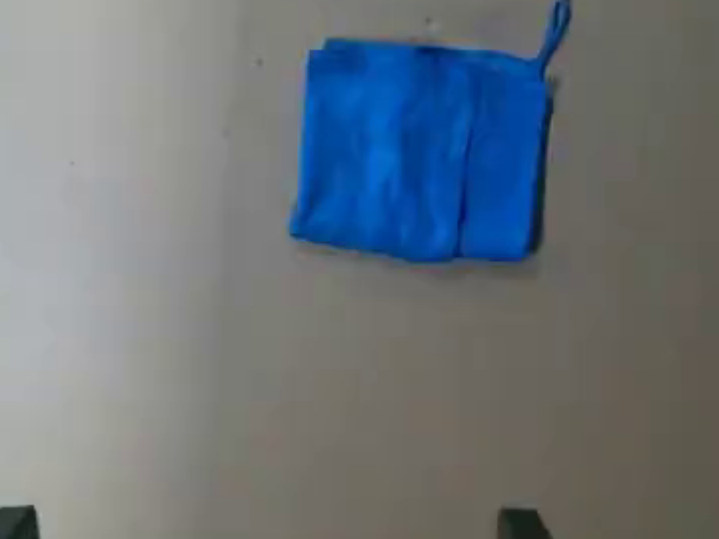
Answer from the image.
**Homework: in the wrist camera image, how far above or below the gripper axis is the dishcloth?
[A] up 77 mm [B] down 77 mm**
A

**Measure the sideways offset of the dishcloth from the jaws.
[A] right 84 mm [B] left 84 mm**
A

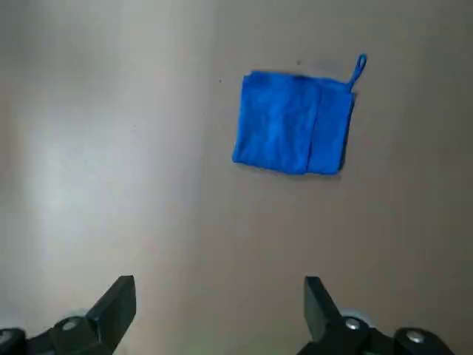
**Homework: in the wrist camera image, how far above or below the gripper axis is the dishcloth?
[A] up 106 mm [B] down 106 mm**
A

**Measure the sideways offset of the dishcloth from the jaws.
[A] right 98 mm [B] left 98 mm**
A

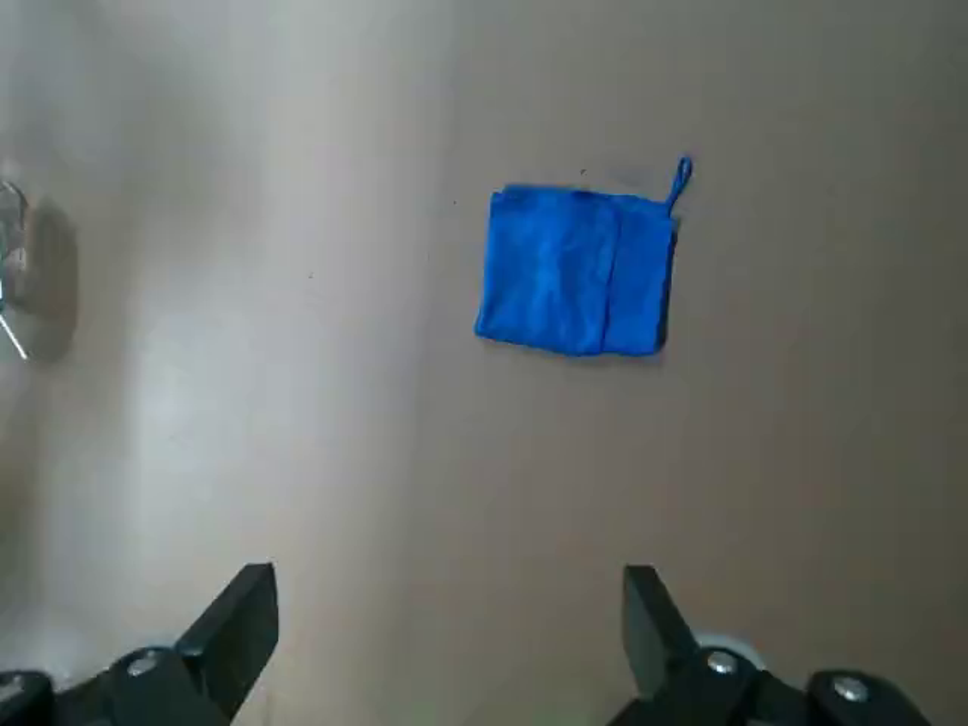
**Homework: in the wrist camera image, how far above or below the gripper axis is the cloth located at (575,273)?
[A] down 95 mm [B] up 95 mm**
B

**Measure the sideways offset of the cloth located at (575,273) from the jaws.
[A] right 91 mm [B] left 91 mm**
A

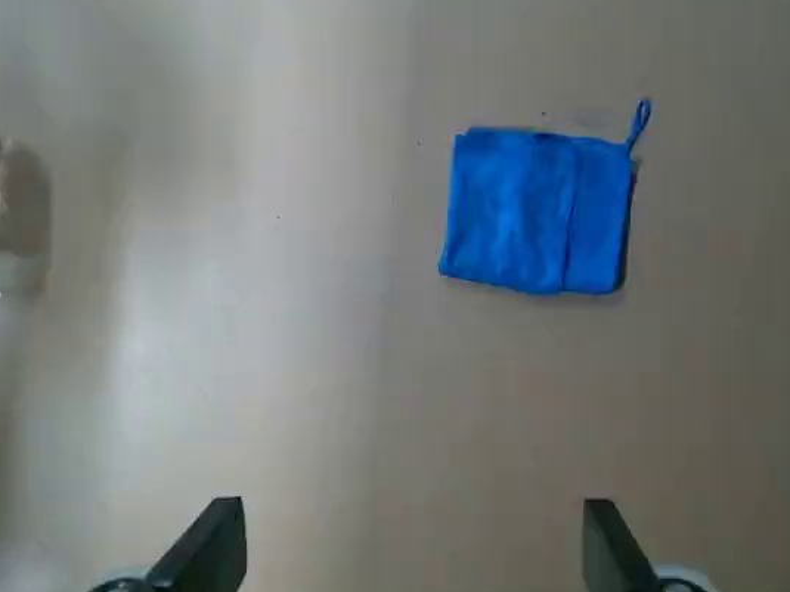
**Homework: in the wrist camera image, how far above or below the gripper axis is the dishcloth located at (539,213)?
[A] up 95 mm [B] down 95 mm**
A

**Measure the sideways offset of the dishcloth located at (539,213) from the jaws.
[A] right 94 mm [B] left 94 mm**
A

